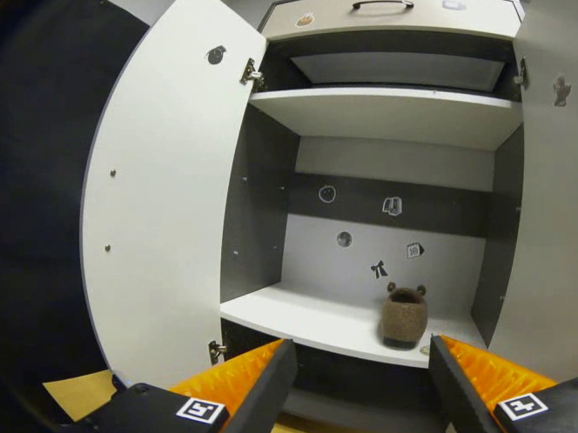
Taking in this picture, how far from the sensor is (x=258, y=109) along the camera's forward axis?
21.05 inches

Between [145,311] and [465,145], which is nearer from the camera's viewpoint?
[145,311]

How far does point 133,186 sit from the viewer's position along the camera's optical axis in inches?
12.68

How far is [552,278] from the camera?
0.572 ft

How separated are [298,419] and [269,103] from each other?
31.13 inches

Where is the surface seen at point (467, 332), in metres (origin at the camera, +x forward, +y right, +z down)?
(0.403, 0.328, 0.261)

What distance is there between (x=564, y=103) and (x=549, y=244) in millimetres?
185

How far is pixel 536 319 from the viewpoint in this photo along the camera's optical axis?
18.4 centimetres

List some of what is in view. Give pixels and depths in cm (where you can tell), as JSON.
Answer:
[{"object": "slipper", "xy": [405, 316], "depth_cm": 37.8}, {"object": "handle", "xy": [381, 5]}, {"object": "shelf", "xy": [322, 320], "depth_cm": 48.5}]

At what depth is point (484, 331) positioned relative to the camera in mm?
370

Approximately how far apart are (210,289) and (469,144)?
646 mm

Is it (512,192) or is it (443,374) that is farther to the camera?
(512,192)

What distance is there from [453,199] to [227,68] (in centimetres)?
57.0

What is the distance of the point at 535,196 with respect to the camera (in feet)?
0.800

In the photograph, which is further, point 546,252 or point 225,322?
point 225,322

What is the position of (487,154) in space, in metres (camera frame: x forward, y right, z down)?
(0.508, 0.456, -0.173)

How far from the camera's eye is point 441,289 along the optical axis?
1.797 feet

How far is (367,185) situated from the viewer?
63.9 cm
